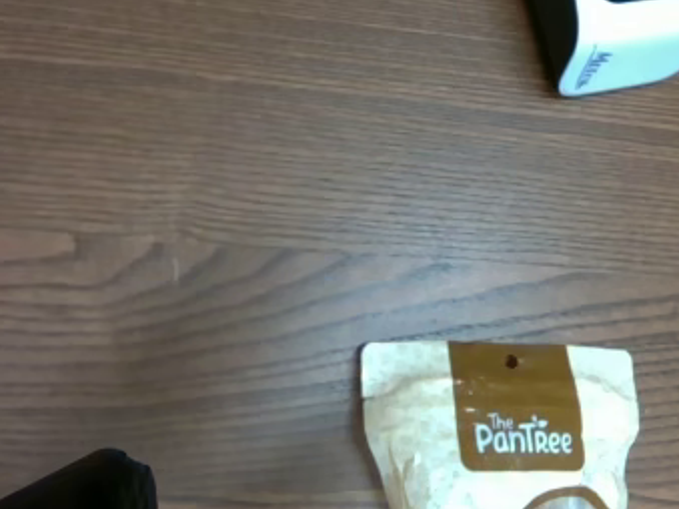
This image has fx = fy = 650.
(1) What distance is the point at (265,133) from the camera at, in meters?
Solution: about 0.357 m
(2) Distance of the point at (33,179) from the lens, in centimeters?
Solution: about 34.5 cm
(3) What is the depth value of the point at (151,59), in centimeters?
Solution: about 36.1 cm
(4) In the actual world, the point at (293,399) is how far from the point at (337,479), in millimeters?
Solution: about 45 mm
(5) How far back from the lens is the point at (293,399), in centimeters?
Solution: about 33.2 cm
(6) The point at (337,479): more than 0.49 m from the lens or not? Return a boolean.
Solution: false
